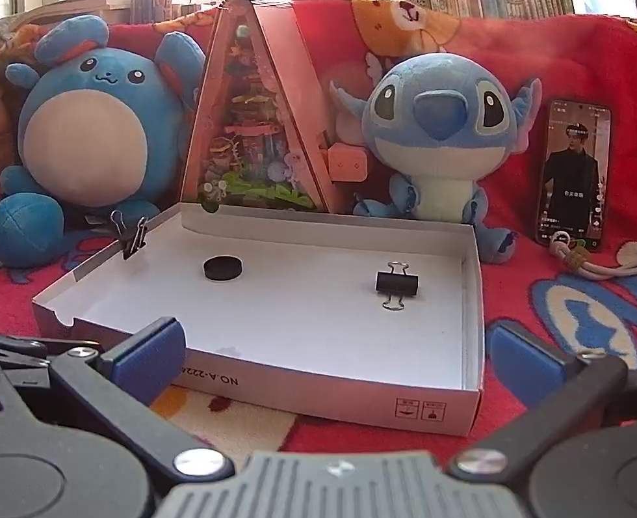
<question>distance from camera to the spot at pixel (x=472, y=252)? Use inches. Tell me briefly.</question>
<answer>15.6 inches or so.</answer>
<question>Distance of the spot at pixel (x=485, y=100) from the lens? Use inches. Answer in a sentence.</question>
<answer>I'd say 15.8 inches.</answer>
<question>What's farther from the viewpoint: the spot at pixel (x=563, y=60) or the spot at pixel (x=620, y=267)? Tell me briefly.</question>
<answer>the spot at pixel (x=563, y=60)</answer>
